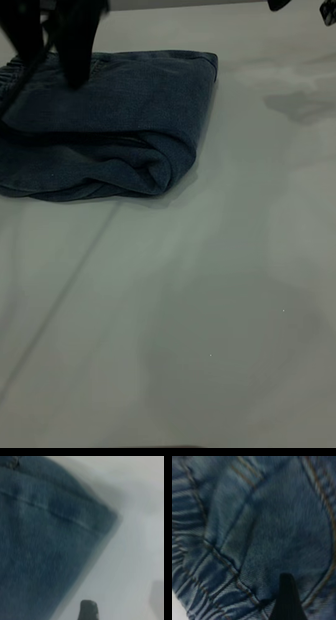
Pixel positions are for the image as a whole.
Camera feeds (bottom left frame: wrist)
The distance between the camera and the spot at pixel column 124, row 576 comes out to 23.1 cm.
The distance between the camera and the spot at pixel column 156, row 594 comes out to 21.9 cm.
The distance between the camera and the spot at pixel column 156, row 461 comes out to 23.1 cm.
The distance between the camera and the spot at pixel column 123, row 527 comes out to 23.6 cm.
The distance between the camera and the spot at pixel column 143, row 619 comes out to 22.1 cm.
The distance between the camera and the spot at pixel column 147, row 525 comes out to 22.8 cm.
